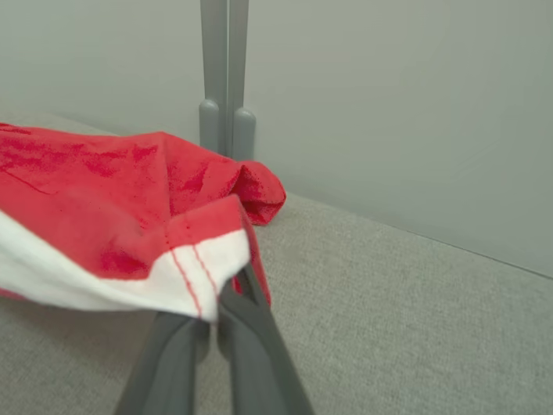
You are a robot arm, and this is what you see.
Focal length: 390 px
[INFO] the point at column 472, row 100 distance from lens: 21.6 inches
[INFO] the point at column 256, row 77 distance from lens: 24.5 inches
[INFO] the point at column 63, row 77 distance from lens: 29.4 inches
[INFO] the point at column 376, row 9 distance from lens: 20.0 inches
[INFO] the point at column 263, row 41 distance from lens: 22.8 inches
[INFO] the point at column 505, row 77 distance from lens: 20.4 inches
